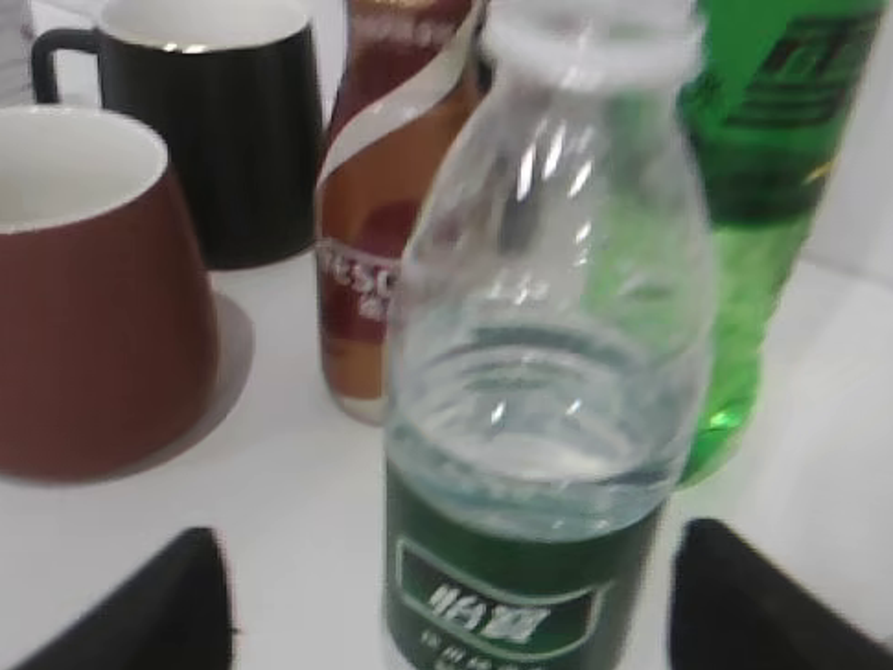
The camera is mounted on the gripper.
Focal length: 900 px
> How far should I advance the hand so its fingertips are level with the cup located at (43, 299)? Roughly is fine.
12 centimeters
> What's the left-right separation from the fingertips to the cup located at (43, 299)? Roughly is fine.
Left 10 centimeters
